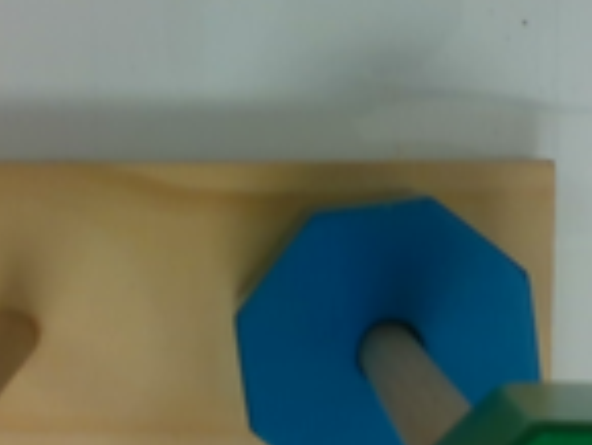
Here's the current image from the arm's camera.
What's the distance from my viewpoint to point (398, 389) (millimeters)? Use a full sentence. The camera sees point (398, 389) at a depth of 248 mm.
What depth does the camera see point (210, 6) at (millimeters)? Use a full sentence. The camera depth at point (210, 6) is 323 mm.
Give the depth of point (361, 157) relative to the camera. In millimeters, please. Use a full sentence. From the viewpoint of this photo, point (361, 157) is 328 mm away.
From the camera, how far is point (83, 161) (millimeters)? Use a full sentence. Along the camera's viewing axis, point (83, 161) is 325 mm out.
